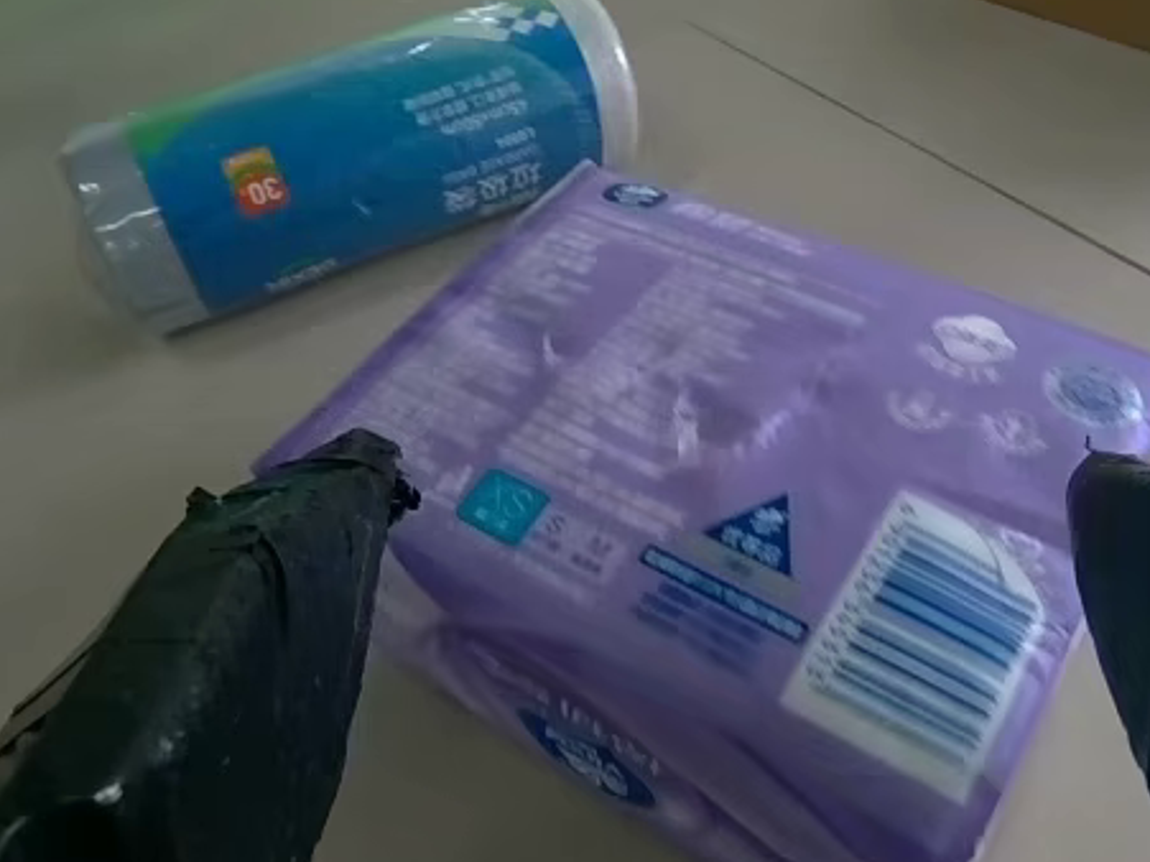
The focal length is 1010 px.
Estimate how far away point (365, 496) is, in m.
0.096
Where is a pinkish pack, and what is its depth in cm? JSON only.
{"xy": [735, 541], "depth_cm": 12.5}
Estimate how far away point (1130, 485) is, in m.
0.090
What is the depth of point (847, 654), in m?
0.114
